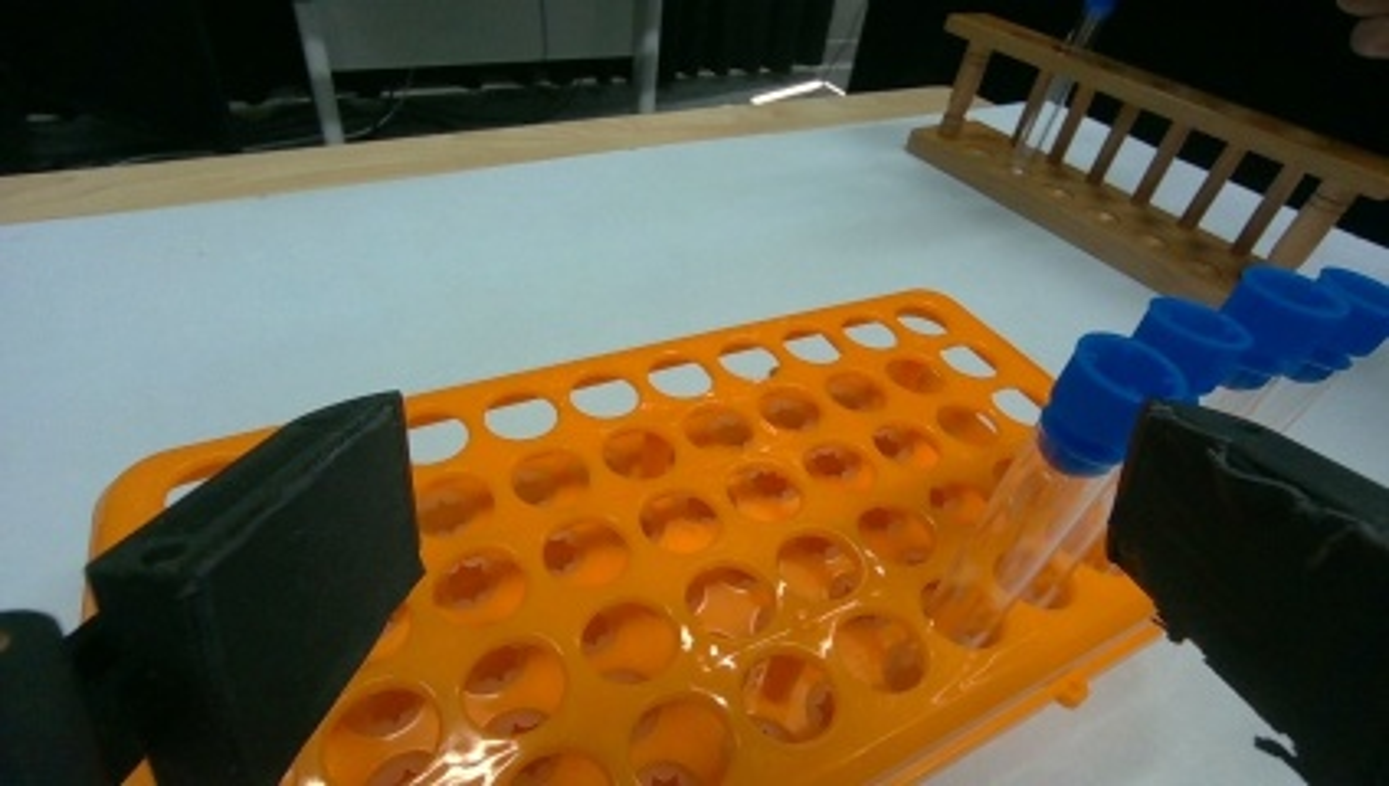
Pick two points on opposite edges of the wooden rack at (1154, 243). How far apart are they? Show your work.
Real span ≈ 21.6 cm
Edge pixels: (948, 106), (1318, 241)
Span in the image = √((1318 - 948)² + (241 - 106)²) = 394 px
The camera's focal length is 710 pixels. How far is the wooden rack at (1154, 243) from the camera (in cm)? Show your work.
Distance from the camera = focal length × real span / span in the image = 710 × 21.6 / 394 = 38.9 cm
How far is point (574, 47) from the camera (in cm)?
171.4
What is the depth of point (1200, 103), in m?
0.34
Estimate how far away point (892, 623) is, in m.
0.15
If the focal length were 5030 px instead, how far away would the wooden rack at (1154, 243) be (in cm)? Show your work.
Distance from the camera = focal length × real span / span in the image = 5030 × 21.6 / 394 = 275.8 cm
